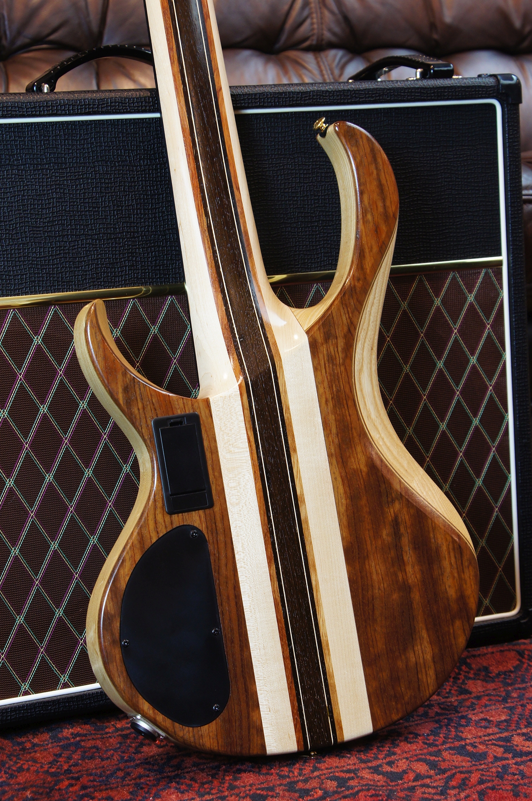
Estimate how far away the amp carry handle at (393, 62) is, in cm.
182.1
